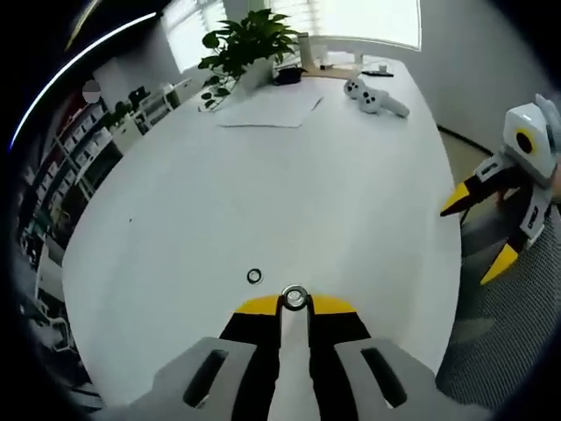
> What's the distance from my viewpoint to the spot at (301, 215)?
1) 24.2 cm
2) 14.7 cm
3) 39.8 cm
1
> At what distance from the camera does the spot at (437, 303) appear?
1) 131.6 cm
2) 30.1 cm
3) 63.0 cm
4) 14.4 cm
4
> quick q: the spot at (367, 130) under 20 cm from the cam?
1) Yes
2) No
2
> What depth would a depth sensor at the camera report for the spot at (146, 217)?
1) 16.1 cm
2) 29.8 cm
2
